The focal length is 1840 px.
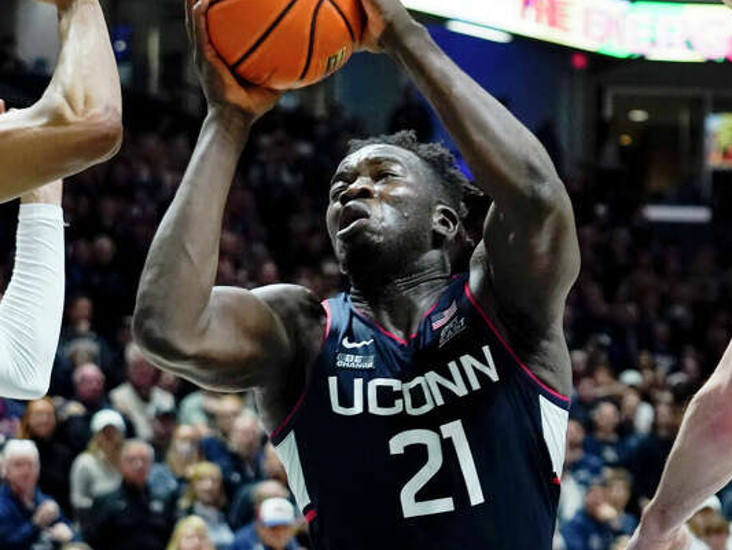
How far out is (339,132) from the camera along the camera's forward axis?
21.6 meters

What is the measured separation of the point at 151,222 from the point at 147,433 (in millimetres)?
4808

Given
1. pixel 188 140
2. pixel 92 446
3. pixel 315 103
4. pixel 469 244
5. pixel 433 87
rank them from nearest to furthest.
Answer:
pixel 433 87 < pixel 469 244 < pixel 92 446 < pixel 188 140 < pixel 315 103

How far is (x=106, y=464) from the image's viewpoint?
10683 mm

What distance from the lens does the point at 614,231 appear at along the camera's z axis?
22256 mm

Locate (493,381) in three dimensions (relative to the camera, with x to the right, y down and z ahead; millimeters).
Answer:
(264, 221, 3843)

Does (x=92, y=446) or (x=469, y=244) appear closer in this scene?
(x=469, y=244)

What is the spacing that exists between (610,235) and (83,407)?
11822 millimetres

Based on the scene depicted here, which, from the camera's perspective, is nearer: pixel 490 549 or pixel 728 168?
pixel 490 549

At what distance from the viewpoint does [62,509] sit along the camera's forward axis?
35.6 ft

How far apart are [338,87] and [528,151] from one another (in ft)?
69.4

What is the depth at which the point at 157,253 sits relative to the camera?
3.72m

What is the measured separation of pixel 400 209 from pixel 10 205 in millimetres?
12228

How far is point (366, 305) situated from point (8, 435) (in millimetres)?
7383

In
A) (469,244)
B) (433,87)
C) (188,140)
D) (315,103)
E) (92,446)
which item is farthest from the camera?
(315,103)

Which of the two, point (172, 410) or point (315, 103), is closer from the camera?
point (172, 410)

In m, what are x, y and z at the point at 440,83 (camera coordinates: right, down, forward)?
(0.15, -0.38, 3.72)

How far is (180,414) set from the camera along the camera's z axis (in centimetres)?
1231

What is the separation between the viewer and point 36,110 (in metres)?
3.70

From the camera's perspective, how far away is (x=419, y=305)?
13.2 feet

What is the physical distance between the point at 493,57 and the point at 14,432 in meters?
15.9

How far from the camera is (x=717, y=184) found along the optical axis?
27.2 m

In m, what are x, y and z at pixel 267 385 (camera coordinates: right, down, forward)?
(-0.21, 0.24, 3.95)
